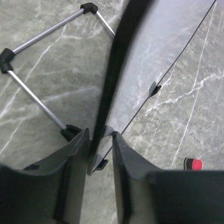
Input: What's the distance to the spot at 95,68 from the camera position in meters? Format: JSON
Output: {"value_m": 0.258}
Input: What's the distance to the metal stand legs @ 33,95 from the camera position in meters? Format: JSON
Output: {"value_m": 0.203}
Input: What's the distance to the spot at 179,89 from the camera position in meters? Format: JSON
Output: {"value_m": 0.379}
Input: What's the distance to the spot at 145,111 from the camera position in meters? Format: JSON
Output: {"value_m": 0.312}
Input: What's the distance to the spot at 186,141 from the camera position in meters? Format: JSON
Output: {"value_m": 0.381}
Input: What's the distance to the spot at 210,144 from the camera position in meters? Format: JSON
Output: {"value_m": 0.441}
